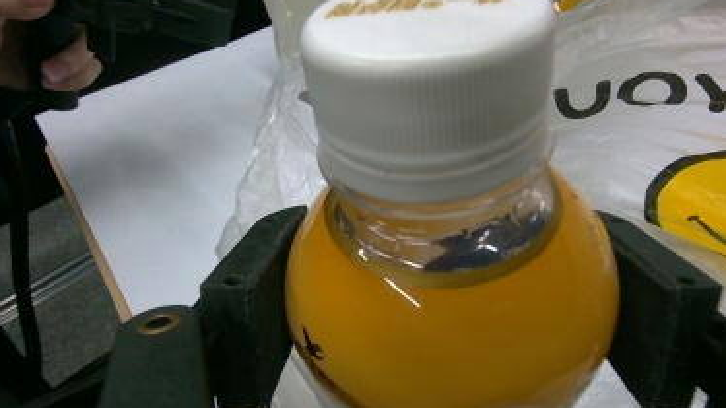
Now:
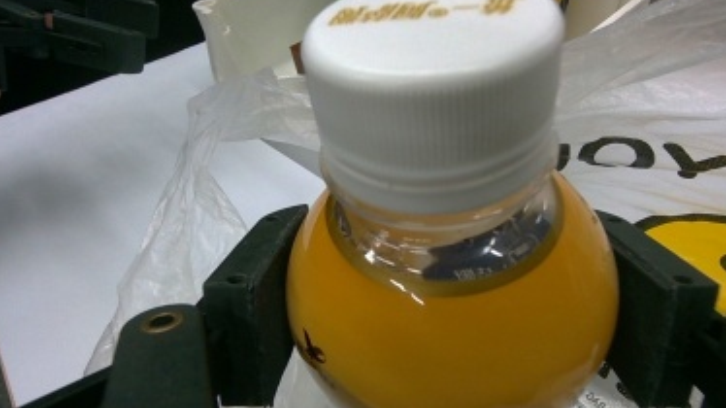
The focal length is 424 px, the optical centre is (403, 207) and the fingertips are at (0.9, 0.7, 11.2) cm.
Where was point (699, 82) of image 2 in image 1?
out of view
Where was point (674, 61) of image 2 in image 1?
out of view
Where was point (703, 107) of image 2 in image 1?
out of view
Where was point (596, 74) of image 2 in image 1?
[638, 9]
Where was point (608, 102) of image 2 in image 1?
[646, 36]
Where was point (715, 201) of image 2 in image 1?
out of view
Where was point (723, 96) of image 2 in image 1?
out of view
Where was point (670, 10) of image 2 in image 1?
out of view
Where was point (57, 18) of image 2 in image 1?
out of view
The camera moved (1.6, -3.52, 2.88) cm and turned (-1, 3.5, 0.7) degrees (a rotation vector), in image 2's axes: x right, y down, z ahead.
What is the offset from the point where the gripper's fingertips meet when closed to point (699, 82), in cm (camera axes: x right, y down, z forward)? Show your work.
Same point in image 1: out of view, so can't triangulate
Depth by eye ~ 12.4 cm
Right of the camera ~ 8.8 cm
Down from the camera ~ -3.7 cm
Offset = (right, down, depth) - fingertips = (8.8, -3.7, 12.4) - (0.9, 0.7, 11.2) = (7.9, -4.4, 1.2) cm
Is that point where the fingertips would close? no
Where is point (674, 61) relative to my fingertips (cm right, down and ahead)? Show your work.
Same point in image 1: out of view, so can't triangulate
Depth by eye ~ 12.2 cm
Right of the camera = (x - centre x) * depth / focal length = (674 - 403) * 12.2 / 424 = 7.8 cm
Down from the camera = (y - centre y) * depth / focal length = (61 - 207) * 12.2 / 424 = -4.2 cm
Offset = (right, down, depth) - fingertips = (7.8, -4.2, 12.2) - (0.9, 0.7, 11.2) = (6.9, -4.9, 1.0) cm
Is that point where the fingertips would close? no
